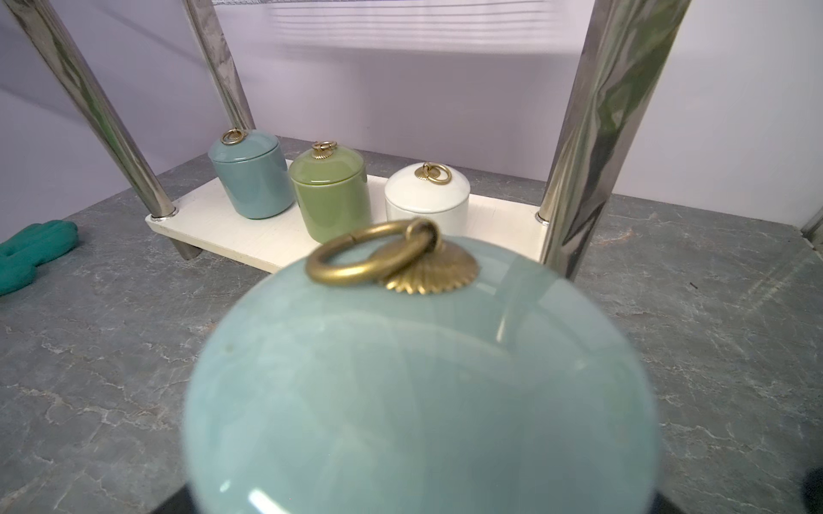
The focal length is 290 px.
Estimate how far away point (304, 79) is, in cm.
64.2
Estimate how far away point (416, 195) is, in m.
0.235
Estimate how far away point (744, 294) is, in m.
0.339
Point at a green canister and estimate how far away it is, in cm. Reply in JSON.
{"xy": [327, 172], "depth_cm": 27.4}
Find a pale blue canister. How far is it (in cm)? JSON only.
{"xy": [247, 157], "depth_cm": 31.2}
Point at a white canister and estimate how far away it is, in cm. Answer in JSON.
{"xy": [427, 189], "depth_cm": 23.4}
